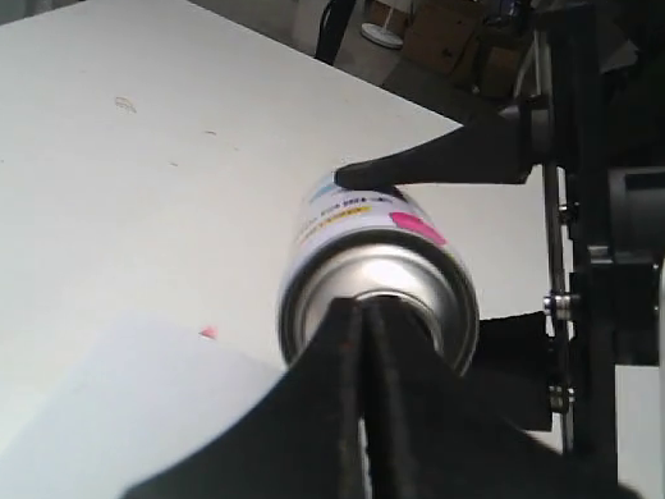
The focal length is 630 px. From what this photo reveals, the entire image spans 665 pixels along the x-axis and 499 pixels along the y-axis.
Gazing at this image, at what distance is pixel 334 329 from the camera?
0.102 meters

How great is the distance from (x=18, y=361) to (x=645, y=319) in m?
0.262

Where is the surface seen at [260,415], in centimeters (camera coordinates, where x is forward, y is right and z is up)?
(7.8, -0.9, -2.0)

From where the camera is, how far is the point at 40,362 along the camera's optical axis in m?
0.303

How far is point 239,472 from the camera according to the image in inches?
2.48

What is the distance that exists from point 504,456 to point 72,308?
30.5cm

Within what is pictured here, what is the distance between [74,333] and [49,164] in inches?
5.67

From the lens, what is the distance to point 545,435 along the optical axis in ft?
1.224

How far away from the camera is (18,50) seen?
0.511 meters

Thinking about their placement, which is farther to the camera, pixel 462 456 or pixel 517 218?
pixel 517 218

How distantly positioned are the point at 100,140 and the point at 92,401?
221 millimetres

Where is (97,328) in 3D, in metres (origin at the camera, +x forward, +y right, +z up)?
(0.327, -0.117, -0.039)

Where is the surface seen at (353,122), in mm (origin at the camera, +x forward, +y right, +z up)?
(623, 21, 128)

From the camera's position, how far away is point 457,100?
10.755 ft

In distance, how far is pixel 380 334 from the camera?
10.0 cm

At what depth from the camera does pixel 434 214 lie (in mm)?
530

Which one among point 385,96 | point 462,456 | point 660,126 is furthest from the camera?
point 660,126

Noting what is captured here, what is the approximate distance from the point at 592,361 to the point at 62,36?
1.720 feet

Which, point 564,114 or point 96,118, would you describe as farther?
point 96,118

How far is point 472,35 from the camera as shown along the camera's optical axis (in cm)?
335.1

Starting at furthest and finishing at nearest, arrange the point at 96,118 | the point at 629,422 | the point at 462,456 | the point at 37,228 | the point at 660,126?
the point at 660,126 > the point at 96,118 > the point at 629,422 > the point at 37,228 > the point at 462,456

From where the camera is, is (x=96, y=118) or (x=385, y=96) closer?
(x=96, y=118)

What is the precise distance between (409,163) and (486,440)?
146 mm
